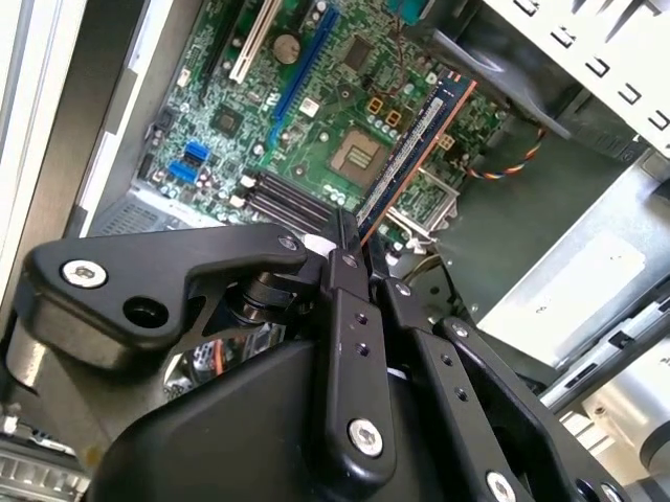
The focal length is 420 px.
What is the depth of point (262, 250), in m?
0.098
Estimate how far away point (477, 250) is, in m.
0.309
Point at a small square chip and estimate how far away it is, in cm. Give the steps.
Pixel: (357, 56)
Opposite edges: (351, 68), (364, 40)
Size in pixels = sqrt((364 - 351)^2 + (68 - 40)^2) = 31 px
Real size: about 2.3 cm
Depth = focal length * real size / size in pixels = 420 * 2.3 / 31 = 31.2 cm
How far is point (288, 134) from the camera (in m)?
0.346
